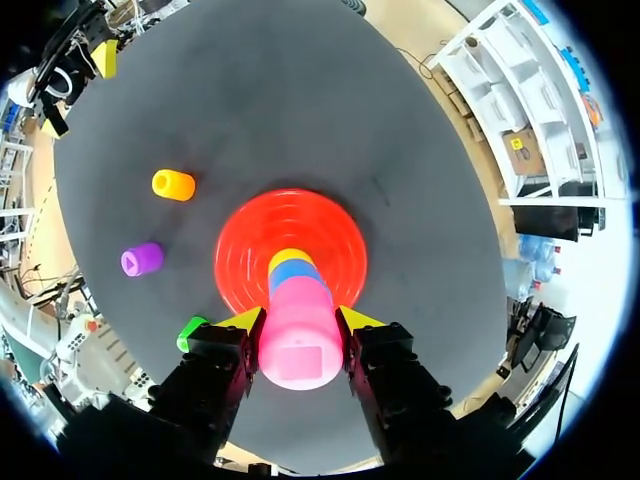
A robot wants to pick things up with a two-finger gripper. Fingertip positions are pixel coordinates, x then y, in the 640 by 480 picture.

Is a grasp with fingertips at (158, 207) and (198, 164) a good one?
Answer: Yes

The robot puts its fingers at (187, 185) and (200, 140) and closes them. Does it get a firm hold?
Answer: No

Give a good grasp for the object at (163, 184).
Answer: [[171, 208], [183, 163]]

